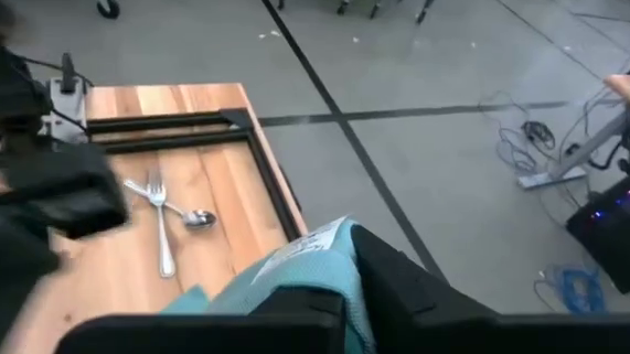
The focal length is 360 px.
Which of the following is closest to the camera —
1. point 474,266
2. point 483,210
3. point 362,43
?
point 474,266

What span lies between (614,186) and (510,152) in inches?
25.08

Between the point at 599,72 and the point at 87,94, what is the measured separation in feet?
16.614

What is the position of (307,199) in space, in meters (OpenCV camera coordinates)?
(-0.038, 0.107, 1.739)

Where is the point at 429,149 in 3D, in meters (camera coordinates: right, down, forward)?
(0.722, -0.173, 2.263)

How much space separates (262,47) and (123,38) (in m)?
0.870

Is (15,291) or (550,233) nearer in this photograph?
(15,291)

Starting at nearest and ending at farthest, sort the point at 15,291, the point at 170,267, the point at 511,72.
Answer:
the point at 15,291 → the point at 170,267 → the point at 511,72

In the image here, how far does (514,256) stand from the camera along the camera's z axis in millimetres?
1883

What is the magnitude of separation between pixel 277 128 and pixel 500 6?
13.600 ft

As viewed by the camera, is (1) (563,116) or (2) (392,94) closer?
(2) (392,94)

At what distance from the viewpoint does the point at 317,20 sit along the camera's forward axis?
2962mm

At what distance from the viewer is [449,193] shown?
80.74 inches

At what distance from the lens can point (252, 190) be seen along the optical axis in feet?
2.178

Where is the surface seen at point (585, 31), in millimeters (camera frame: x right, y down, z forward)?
(3681, -1984, 4867)

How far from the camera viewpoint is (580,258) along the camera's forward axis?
2013 millimetres

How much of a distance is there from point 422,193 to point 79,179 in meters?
1.972

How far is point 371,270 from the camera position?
0.077 metres

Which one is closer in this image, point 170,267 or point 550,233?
point 170,267

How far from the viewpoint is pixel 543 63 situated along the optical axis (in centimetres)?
371.8

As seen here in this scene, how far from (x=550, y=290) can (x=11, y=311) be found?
2170mm

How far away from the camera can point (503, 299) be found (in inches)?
66.14

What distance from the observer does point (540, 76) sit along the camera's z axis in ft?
11.451
